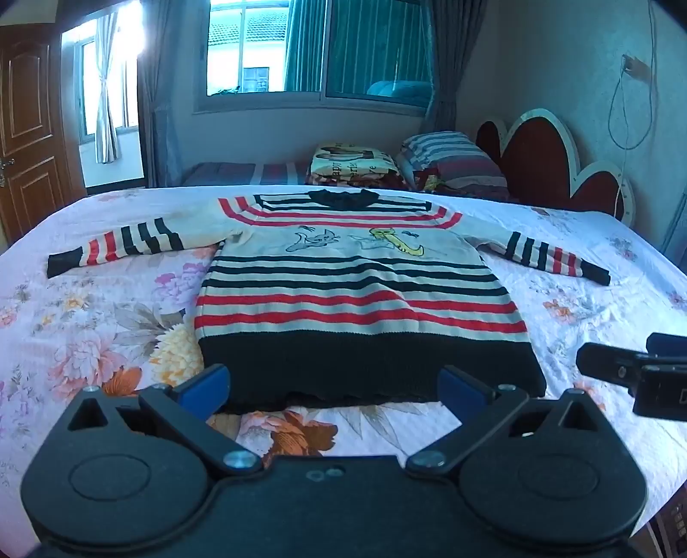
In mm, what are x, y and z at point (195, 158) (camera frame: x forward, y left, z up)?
(1845, 952, 874)

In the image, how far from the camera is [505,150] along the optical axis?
5.647ft

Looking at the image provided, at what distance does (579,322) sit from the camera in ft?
1.310

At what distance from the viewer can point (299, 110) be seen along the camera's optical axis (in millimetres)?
1825

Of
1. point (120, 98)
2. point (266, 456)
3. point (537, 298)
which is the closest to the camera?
point (266, 456)

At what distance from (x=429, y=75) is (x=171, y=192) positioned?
2.019 metres

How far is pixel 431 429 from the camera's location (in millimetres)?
265

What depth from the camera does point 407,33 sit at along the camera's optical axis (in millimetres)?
1712

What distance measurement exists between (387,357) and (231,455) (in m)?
0.283

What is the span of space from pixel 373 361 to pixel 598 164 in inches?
60.17

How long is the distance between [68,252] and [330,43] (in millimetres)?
2039

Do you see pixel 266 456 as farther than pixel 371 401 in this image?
No

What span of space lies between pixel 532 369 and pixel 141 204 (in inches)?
32.25

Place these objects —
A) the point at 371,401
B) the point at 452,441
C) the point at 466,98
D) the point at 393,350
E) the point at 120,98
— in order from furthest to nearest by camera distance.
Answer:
the point at 120,98 > the point at 466,98 > the point at 393,350 > the point at 371,401 > the point at 452,441

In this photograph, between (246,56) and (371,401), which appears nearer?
(371,401)

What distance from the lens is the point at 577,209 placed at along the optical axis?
47.38 inches

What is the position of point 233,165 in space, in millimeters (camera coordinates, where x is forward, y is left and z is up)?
(1890, 682, 813)

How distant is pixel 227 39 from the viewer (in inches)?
61.41

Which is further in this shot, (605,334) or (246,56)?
(246,56)

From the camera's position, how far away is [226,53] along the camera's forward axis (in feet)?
5.320

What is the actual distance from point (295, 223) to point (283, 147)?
62.91 inches

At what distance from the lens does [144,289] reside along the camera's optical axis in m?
0.387

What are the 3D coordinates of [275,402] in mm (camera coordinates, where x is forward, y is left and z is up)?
(278, 58, -104)
